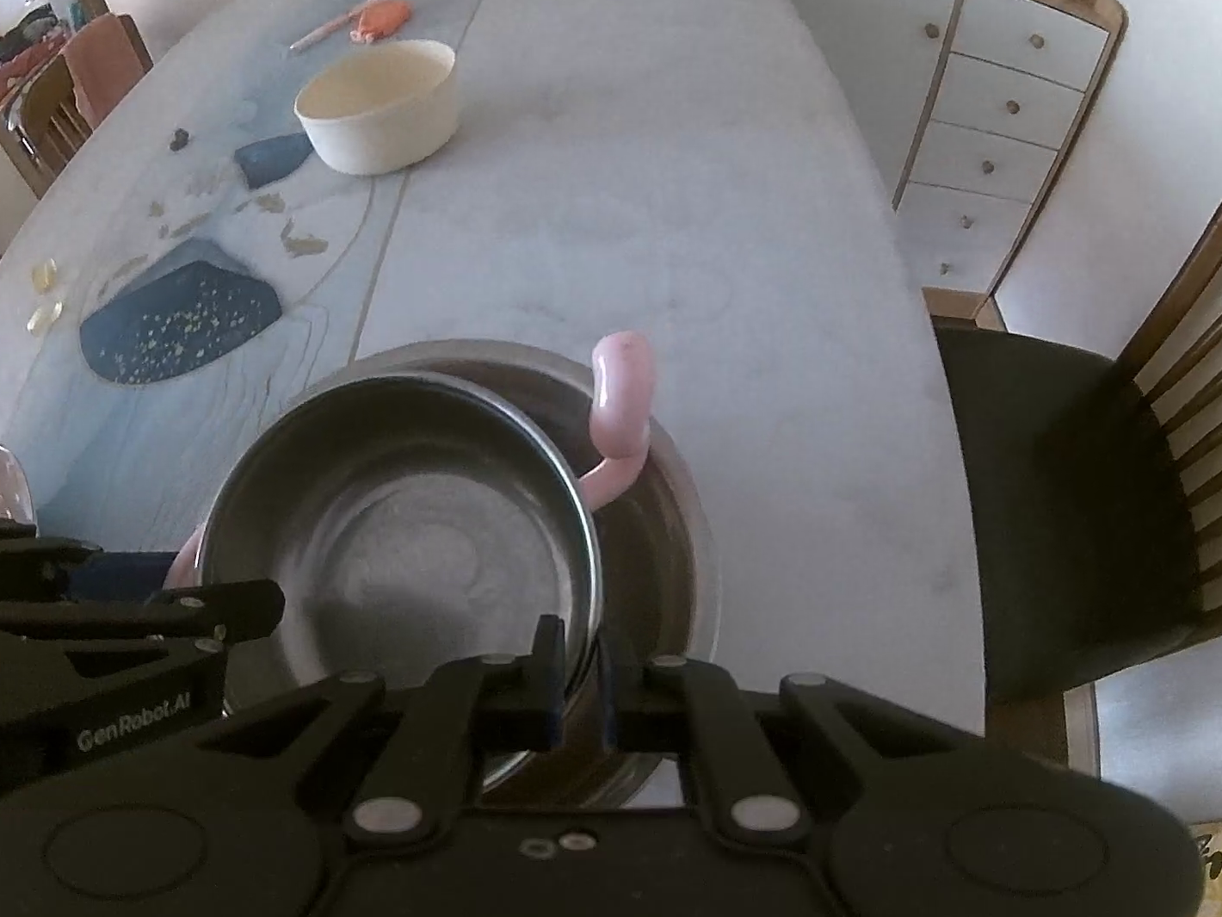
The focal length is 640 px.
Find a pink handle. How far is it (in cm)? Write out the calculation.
Location: (624, 358)
Edge pixels: (589, 418), (649, 424)
Span in the image = √((649 − 589)² + (424 − 418)²) = 60 px
Real span ≈ 1.6 cm
Distance from the camera = focal length × real span / span in the image = 640 × 1.6 / 60 = 17.1 cm
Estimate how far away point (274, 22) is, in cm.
58.6
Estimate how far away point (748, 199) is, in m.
0.354
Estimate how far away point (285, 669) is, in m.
0.176
